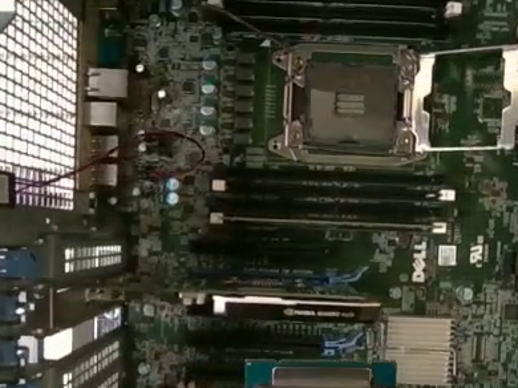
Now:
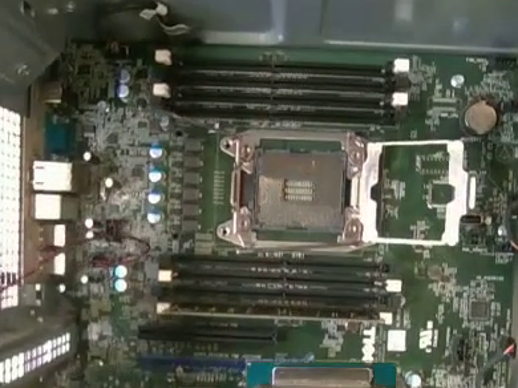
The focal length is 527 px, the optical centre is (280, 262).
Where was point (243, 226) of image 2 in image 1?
[295, 139]
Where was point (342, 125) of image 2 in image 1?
[393, 39]
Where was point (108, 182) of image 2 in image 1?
[161, 94]
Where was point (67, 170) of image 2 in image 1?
[123, 77]
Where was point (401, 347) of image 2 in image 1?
[452, 262]
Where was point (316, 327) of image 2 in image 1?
[367, 241]
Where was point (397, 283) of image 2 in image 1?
[451, 193]
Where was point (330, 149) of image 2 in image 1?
[381, 63]
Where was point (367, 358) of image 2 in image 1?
[418, 273]
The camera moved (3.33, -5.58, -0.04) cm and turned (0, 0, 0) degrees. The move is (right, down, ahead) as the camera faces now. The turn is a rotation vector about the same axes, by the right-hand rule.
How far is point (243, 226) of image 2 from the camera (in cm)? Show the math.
In image 1: (295, 139)
Lens distortion: small
Corrected for the turn = (295, 139) rotated by (0, 0, 0) degrees = (295, 139)
Disparity in y = 139 - 226 = -87 px
Pixels from centre = 139 - 262 = -123 px
Depth = (focal length · move down - pixels from centre · move ahead) / disparity = (527 · (-5.58) - (-123) · (-0.04)) / (-87) = (-2940.66 - 4.92) / (-87) = -2945.58 / (-87) = 33.9 cm
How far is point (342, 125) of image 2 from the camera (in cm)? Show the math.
In image 1: (393, 39)
Lens distortion: small
Corrected for the turn = (393, 39) rotated by (0, 0, 0) degrees = (393, 39)
Disparity in y = 39 - 125 = -86 px
Pixels from centre = 39 - 262 = -223 px
Depth = (focal length · move down - pixels from centre · move ahead) / disparity = (527 · (-5.58) - (-223) · (-0.04)) / (-86) = (-2940.66 - 8.92) / (-86) = -2949.58 / (-86) = 34.3 cm
